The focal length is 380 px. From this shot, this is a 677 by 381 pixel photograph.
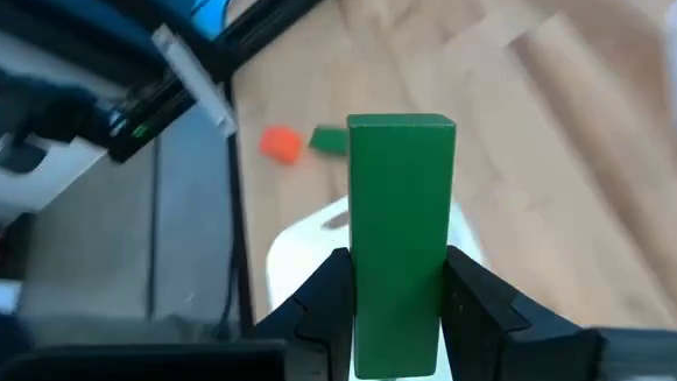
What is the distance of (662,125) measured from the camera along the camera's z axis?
230 millimetres

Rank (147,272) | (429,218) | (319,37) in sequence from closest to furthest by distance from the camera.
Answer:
(429,218), (319,37), (147,272)

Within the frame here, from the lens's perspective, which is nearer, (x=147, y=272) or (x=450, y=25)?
(x=450, y=25)

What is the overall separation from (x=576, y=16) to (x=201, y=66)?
435mm

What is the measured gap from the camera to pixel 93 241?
98.29 inches

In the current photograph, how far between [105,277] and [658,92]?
2.63 metres

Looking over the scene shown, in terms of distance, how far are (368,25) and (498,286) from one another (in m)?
0.40

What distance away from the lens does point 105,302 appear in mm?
2173

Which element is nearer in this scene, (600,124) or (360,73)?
(600,124)

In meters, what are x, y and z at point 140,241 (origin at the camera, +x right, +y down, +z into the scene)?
(-1.110, 0.289, 2.161)

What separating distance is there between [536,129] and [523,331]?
0.26 metres

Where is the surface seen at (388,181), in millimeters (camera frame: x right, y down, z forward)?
(12, -2, 88)

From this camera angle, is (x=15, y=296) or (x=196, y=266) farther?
(x=15, y=296)

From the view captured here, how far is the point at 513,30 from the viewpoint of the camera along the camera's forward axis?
1.031 ft

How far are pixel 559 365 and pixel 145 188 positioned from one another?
257.8 centimetres

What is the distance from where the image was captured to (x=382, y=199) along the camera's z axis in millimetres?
89

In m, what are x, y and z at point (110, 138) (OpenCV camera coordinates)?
(-0.372, -0.085, 0.633)

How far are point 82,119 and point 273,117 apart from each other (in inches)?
13.37

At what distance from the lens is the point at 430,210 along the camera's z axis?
0.294 ft

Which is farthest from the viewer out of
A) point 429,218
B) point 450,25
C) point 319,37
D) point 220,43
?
point 220,43

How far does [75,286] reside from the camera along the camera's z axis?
2452 millimetres

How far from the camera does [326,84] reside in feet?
1.41

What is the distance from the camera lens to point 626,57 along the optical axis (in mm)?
256
